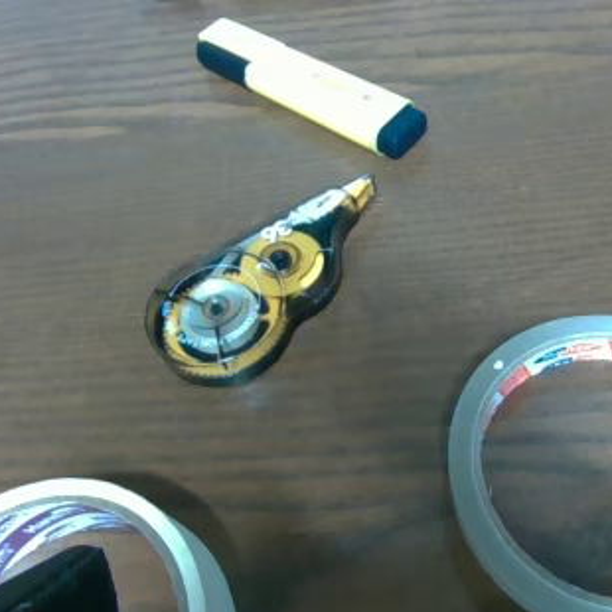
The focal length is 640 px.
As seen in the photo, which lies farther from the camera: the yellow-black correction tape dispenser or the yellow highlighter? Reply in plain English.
Comparing how far the yellow-black correction tape dispenser and the yellow highlighter are from the camera, the farther is the yellow highlighter.
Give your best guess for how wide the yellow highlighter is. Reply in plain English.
The real width of the yellow highlighter is roughly 2.4 cm.
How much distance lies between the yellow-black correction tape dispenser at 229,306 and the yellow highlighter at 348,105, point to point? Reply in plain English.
The distance separating the yellow-black correction tape dispenser at 229,306 and the yellow highlighter at 348,105 is roughly 10.1 cm.
